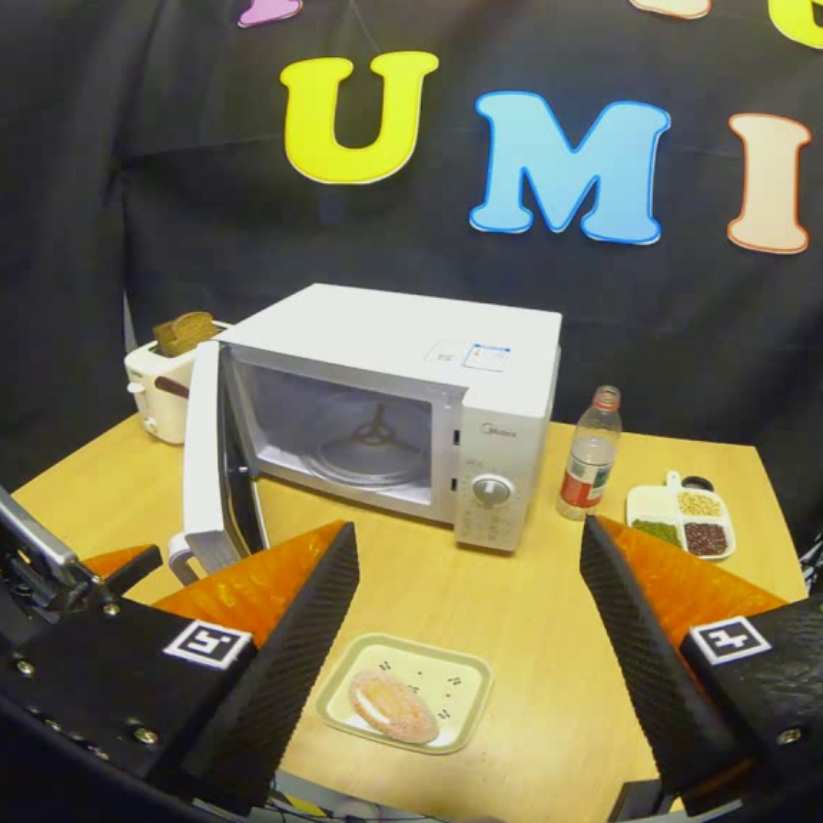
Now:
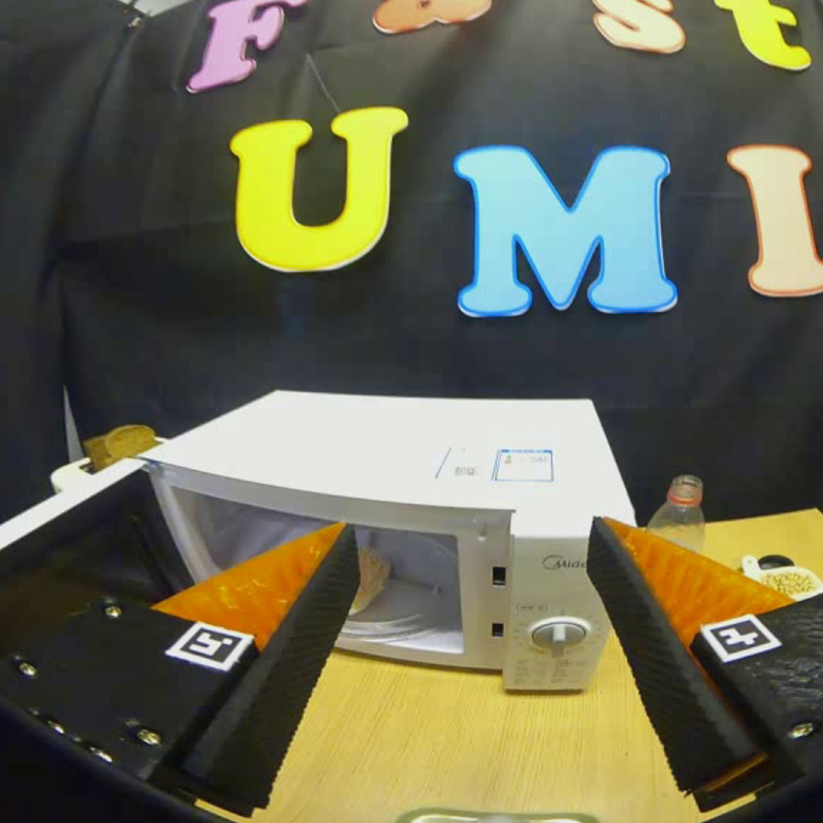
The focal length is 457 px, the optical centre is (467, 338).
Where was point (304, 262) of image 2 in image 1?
[342, 177]
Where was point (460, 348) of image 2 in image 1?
[468, 257]
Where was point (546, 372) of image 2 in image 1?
[537, 285]
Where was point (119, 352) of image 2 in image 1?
[177, 252]
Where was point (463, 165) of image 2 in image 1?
[484, 104]
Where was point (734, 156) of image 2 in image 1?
[736, 121]
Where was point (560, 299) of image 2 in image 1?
[556, 224]
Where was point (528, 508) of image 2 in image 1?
[480, 388]
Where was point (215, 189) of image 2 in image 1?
[266, 112]
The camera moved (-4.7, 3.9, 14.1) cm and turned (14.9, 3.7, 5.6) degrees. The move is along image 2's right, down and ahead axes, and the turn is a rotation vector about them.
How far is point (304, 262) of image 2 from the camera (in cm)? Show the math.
Match in image 1: (342, 177)
Lens distortion: too large to triangulate
Depth ≈ 69.4 cm
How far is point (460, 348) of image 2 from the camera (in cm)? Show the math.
Match in image 1: (468, 257)
Lens distortion: too large to triangulate
Depth ≈ 68.2 cm
